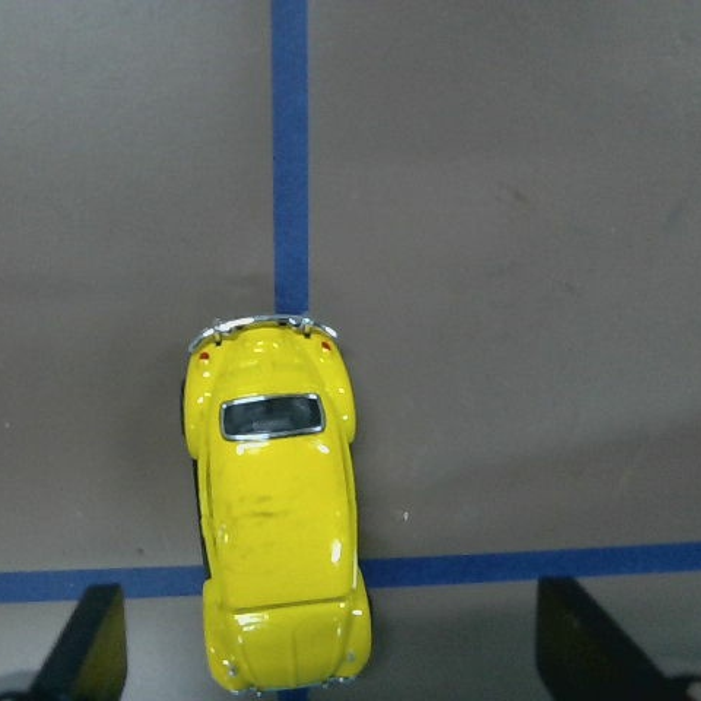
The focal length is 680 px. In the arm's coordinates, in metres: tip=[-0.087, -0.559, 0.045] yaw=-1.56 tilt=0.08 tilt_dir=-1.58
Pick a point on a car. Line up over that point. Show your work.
Car: pixel (267, 397)
Going straight down, the gripper lands at: (320, 579)
Error right in the image ≈ -0.012 m
Error up in the image ≈ 0.045 m
Image right, in the arm's axes = (cos(yaw), sin(yaw)) = (cos(-1.56), sin(-1.56)) = (0.011, -1.000)
Image up, in the arm's axes = (-sin(yaw), cos(yaw)) = (1.000, 0.011)
Move = error right × image right + error up × image up = -0.012 × (0.011, -1.000) + 0.045 × (1.000, 0.011) = (0.045, 0.012) m
Target = tip + move = (-0.087, -0.559) + (0.045, 0.012) = (-0.042, -0.547) m
Length of the move = √(0.045² + 0.012²) = 0.047 m
Lined up before moving (within 0.02 m)? 0.047 ≥ 0.02, so no
